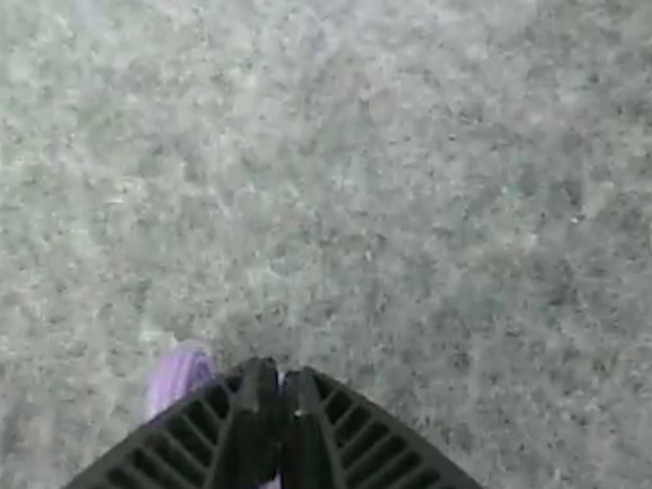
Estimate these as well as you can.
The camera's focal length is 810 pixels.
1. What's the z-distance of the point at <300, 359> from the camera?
The camera is 14.2 centimetres from the point at <300, 359>.
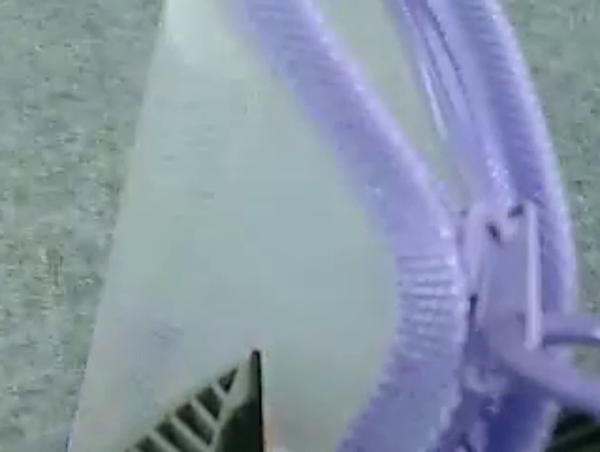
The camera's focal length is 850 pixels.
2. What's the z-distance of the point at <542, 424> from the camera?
The camera is 10.7 centimetres from the point at <542, 424>.
